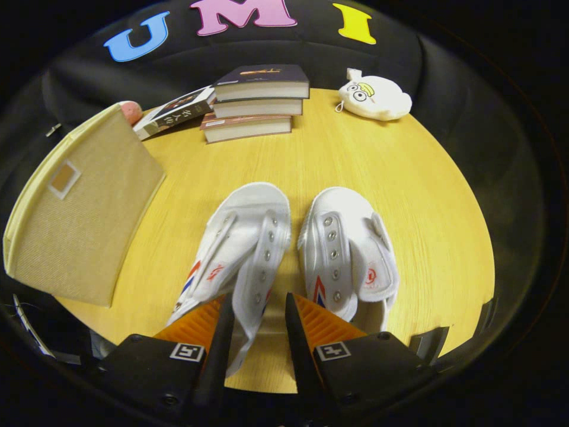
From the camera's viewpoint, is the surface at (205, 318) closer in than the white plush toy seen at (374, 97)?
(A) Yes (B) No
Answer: (A)
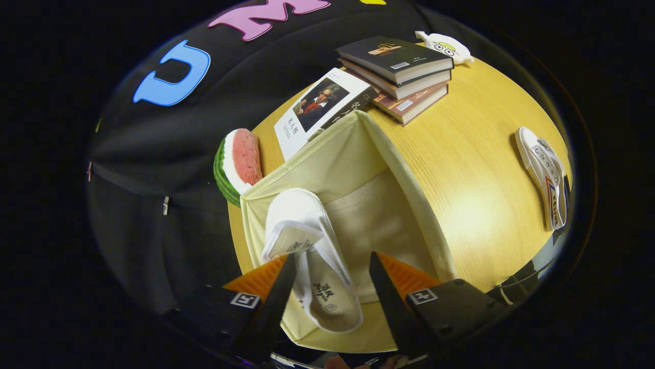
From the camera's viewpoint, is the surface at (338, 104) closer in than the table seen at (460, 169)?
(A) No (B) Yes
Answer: (A)
